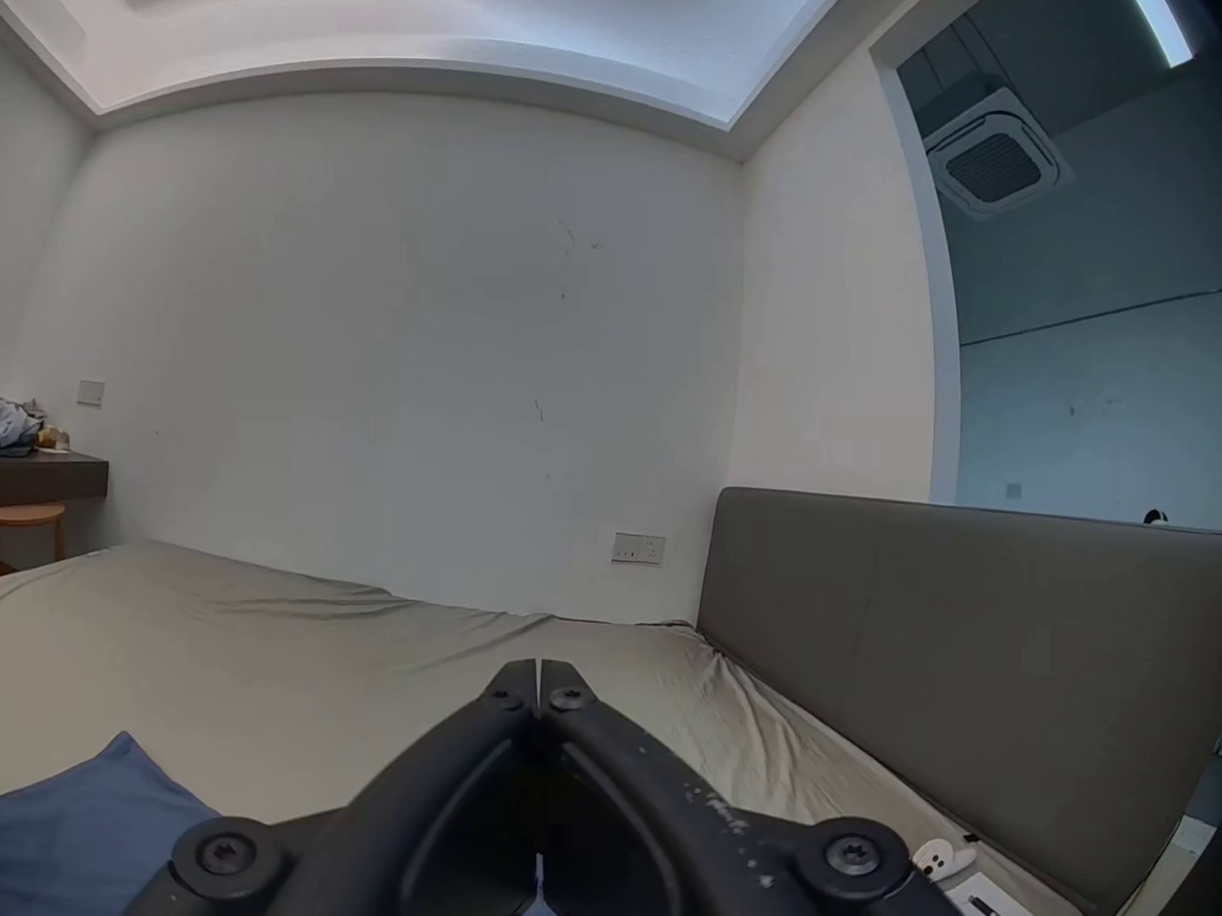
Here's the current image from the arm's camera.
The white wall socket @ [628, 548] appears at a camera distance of 1.46 m.
